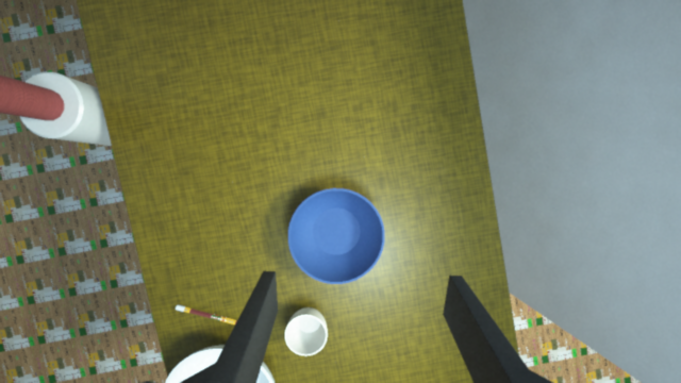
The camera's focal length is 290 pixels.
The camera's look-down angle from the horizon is 86°.
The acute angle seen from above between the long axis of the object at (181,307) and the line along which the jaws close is 14°.
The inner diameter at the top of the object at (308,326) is 2 inches.
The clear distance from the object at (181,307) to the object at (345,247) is 5 inches.
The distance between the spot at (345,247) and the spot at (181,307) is 10 inches.
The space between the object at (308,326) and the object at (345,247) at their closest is 2 inches.
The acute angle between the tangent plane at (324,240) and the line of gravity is 89°.
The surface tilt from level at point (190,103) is 0°.
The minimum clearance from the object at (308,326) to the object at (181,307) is 2 inches.
